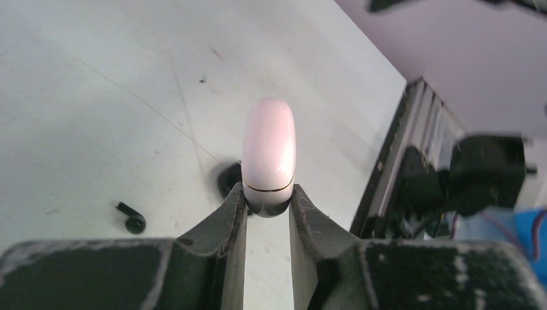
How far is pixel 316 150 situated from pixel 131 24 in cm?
25.6

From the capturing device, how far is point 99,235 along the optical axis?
8.37 inches

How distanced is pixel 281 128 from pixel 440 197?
33.2 centimetres

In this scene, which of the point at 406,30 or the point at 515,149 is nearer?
the point at 515,149

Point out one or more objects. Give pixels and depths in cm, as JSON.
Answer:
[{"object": "single earbud", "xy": [131, 220], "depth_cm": 22.3}, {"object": "white charging case", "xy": [269, 148], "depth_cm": 10.9}]

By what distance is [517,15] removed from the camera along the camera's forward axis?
1.524 feet

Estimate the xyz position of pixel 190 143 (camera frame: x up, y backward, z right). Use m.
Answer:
(0.013, -0.279, -0.085)

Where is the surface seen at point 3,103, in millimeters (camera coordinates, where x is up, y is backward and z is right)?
(40, -212, -209)

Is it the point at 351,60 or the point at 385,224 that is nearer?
the point at 385,224

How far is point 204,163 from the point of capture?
27.8 centimetres

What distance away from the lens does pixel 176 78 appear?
0.974 ft

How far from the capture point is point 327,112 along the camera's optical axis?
405 millimetres

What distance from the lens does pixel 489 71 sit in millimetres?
538

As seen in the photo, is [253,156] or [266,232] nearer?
[253,156]

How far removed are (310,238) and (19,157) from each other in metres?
0.239

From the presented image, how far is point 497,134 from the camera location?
329 millimetres

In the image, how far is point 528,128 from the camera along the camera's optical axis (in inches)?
22.51

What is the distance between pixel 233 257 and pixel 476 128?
2.367 ft
